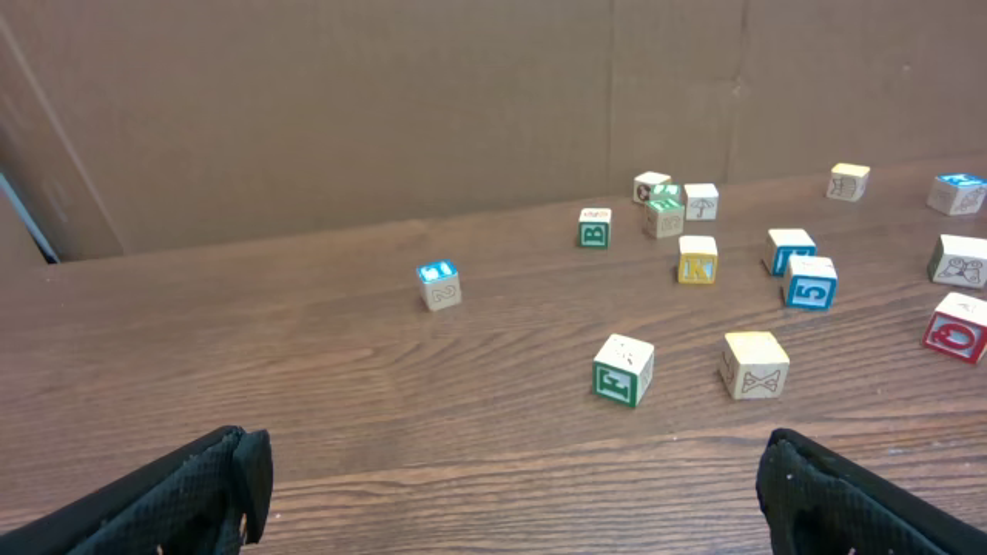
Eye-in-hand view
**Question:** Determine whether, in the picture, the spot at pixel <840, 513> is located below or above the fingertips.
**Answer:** below

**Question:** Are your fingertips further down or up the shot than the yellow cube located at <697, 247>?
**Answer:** down

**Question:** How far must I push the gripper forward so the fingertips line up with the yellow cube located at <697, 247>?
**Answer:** 32.5 centimeters

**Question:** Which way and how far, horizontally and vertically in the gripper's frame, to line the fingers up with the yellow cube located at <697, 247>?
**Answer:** right 17.2 centimeters, down 9.1 centimeters

